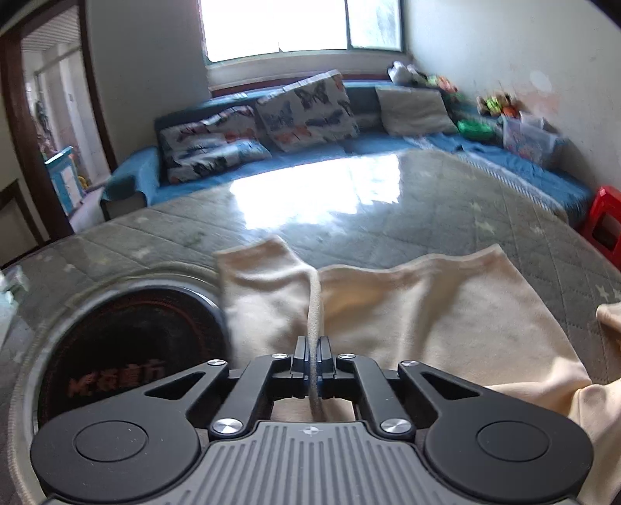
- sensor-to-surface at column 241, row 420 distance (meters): 0.06
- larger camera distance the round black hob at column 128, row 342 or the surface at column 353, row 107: surface at column 353, row 107
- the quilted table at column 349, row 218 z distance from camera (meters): 0.35
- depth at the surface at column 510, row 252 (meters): 0.28
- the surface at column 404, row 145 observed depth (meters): 1.62
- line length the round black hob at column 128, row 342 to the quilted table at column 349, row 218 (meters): 0.28
